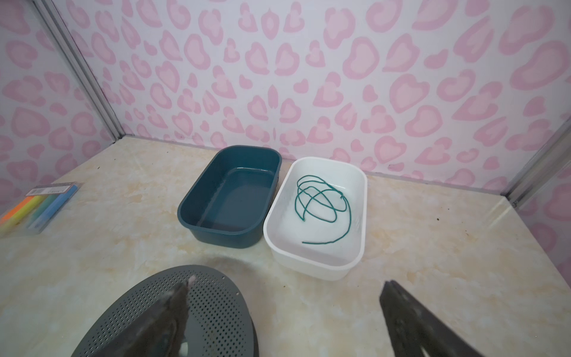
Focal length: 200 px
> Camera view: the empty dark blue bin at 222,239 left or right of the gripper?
left
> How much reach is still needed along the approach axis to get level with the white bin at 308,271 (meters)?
0.161 m
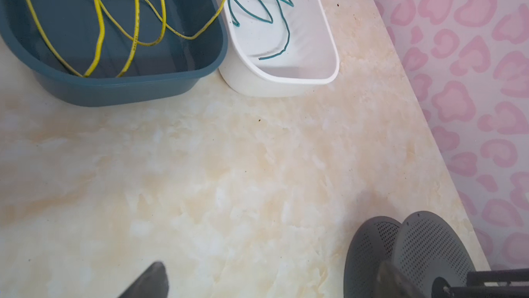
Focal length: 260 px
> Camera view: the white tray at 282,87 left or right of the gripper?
right
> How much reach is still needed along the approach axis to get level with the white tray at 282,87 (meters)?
0.228 m
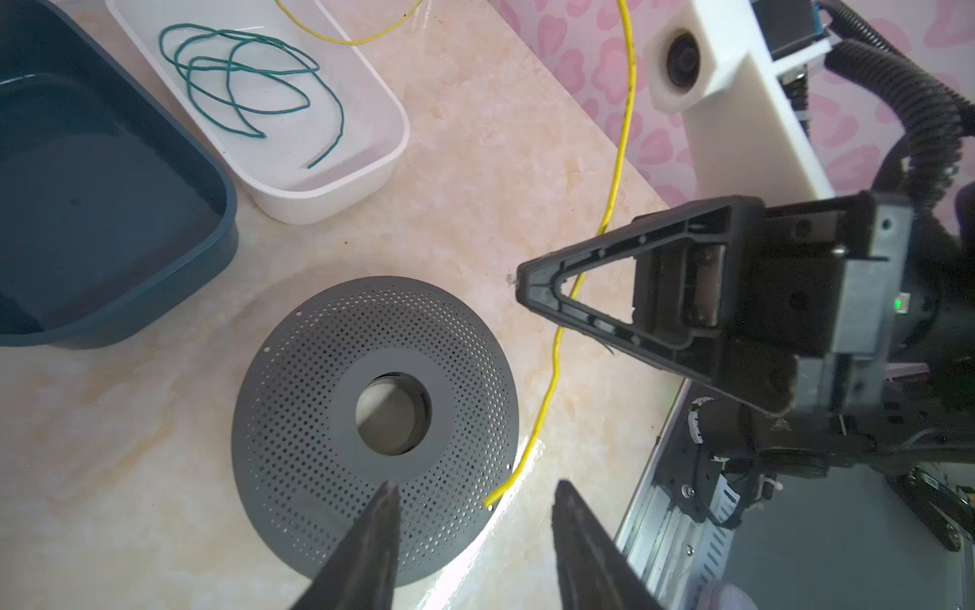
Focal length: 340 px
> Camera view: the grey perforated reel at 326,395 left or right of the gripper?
left
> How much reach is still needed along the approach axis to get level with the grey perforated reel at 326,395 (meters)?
0.123 m
